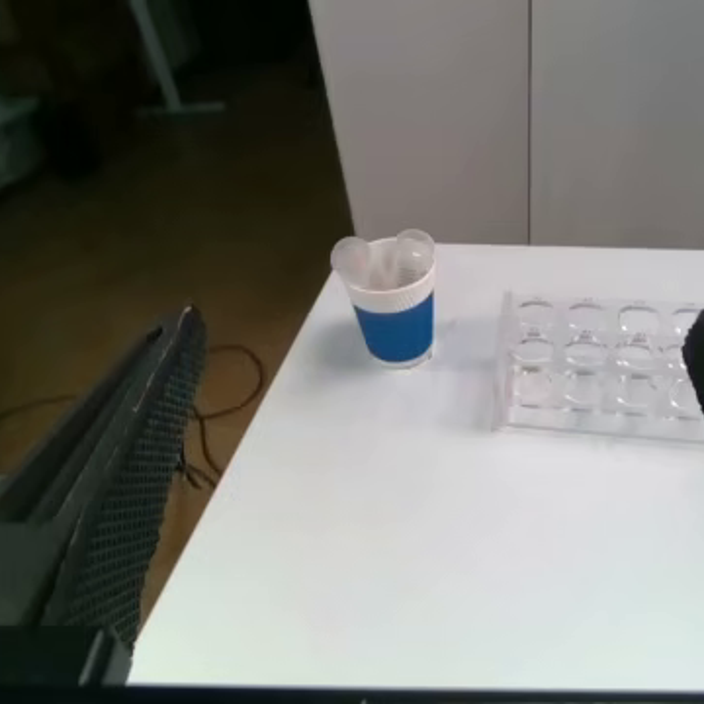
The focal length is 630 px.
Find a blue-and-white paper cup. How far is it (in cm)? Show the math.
Position in the image: (394, 311)
Opposite edges: (360, 327), (433, 311)
Size in pixels = √((433 - 360)² + (327 - 311)²) = 75 px
True size ≈ 6.1 cm
Distance = focal length × true size / size in pixels = 630 × 6.1 / 75 = 51.2 cm
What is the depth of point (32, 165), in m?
2.975
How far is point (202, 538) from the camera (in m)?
0.453
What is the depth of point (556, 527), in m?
0.418
